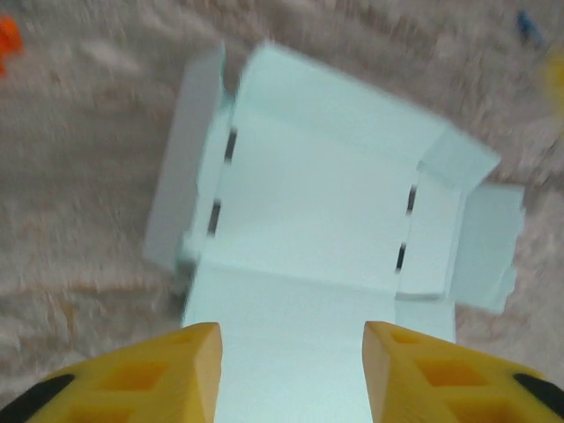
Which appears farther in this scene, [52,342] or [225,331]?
[225,331]

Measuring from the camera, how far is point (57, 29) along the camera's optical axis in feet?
0.64

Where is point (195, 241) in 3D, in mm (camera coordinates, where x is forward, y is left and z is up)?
(204, 54, -17)

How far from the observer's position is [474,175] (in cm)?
27.2

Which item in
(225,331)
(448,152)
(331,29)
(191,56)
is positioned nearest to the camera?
(225,331)

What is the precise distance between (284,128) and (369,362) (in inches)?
6.82

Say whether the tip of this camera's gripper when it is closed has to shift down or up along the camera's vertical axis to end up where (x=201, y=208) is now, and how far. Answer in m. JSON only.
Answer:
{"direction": "up", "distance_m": 0.037}

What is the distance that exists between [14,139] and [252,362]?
0.585ft

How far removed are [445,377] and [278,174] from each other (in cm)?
17.1

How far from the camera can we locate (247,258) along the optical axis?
0.715ft

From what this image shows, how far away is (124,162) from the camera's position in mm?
198

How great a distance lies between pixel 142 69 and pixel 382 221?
0.19 metres

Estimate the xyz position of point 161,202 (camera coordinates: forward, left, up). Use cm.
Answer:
(16.5, 6.0, 0.5)

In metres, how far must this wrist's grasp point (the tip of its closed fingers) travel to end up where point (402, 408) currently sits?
0.04

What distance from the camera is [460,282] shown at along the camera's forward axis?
28.3 cm

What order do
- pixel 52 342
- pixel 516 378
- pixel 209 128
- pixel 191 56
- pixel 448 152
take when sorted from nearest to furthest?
pixel 516 378 → pixel 209 128 → pixel 52 342 → pixel 191 56 → pixel 448 152

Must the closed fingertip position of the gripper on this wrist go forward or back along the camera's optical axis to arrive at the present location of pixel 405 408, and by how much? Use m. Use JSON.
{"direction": "back", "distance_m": 0.032}

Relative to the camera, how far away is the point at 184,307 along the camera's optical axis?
197 millimetres

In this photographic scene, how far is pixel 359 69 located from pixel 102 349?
274 millimetres

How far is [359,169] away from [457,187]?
9.6 centimetres

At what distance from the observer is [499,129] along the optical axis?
0.36m

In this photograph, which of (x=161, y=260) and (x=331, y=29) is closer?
(x=161, y=260)

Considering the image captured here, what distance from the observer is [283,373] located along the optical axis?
214 mm

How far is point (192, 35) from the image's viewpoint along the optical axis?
0.23 metres

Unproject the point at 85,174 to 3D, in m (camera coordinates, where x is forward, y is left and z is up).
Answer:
(0.188, 0.110, 0.020)

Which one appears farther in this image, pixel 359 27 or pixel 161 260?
pixel 359 27

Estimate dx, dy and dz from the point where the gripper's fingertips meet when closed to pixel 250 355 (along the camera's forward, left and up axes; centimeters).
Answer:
(11.5, 2.3, -5.1)
